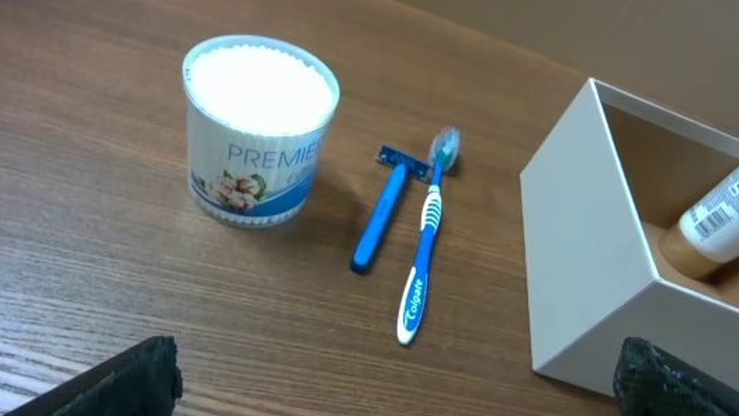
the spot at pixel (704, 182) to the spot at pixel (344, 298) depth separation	0.087 m.
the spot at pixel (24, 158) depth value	0.268 m.
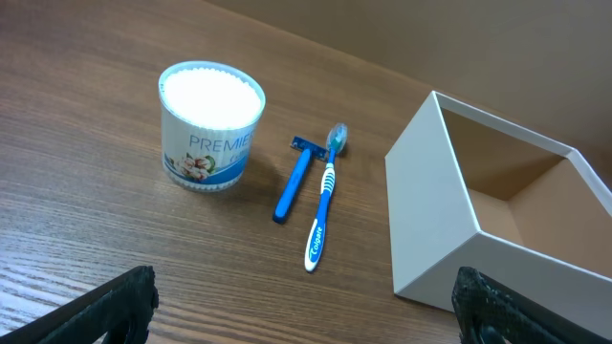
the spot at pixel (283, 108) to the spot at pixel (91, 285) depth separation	0.200 m.
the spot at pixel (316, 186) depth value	0.323 m.
